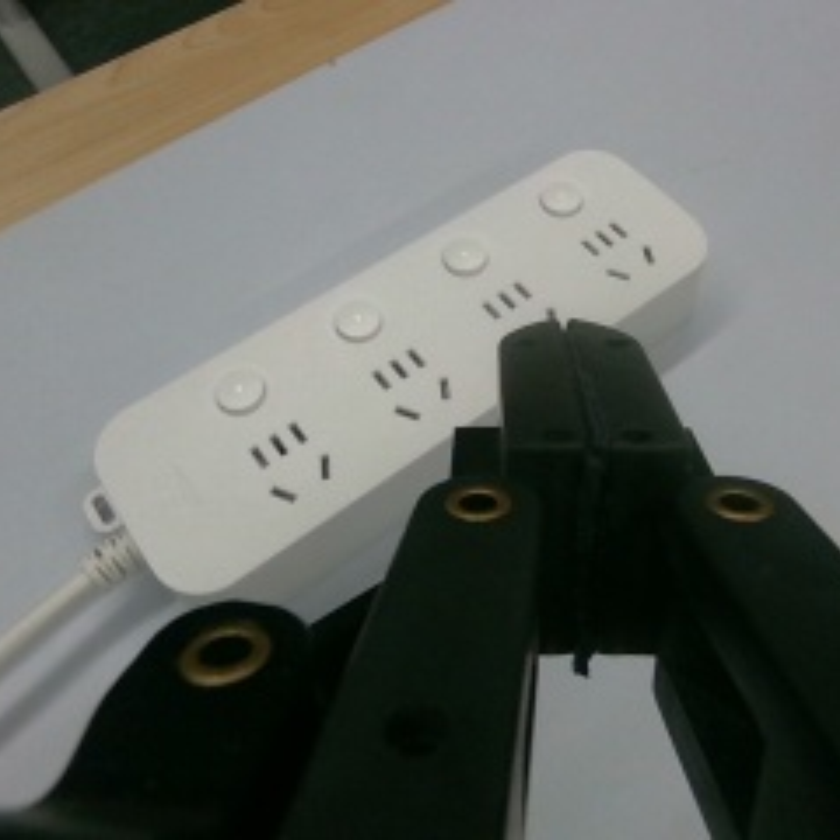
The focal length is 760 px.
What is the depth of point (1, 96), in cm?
138.8
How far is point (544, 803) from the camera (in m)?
0.202
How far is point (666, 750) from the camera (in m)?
0.208
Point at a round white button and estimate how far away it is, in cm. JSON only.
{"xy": [243, 386], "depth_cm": 22.6}
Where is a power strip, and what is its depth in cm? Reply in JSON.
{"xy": [278, 456], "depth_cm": 21.7}
